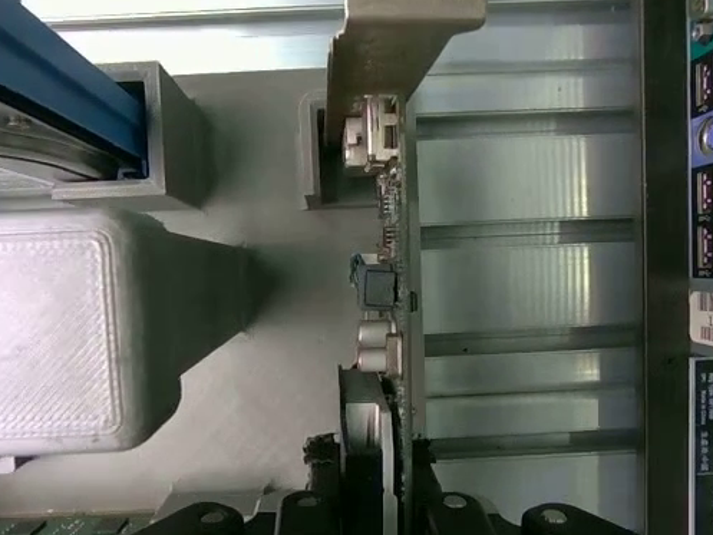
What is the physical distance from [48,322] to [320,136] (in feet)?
0.383

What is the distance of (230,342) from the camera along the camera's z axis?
0.660 feet

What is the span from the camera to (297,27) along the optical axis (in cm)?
20.5

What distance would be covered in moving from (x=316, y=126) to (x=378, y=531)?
0.109m

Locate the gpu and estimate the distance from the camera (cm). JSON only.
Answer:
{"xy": [385, 316], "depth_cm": 14.1}

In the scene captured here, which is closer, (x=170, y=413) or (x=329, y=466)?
(x=170, y=413)

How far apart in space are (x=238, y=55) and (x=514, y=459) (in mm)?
180

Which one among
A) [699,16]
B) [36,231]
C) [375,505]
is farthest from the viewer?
[699,16]

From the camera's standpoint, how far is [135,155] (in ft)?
0.524

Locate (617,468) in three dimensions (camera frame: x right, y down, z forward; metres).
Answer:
(0.098, 0.075, 0.210)

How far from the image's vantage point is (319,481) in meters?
0.119

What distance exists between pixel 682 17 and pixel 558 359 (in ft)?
0.400

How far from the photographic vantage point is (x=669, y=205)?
194mm

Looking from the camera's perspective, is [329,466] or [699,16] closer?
[329,466]

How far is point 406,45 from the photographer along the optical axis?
88 millimetres

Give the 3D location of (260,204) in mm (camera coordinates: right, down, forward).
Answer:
(-34, -22, 201)

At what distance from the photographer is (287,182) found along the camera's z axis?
20.2cm

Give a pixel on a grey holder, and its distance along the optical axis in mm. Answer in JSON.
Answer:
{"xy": [317, 145], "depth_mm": 166}

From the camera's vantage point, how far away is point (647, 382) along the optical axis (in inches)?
7.78
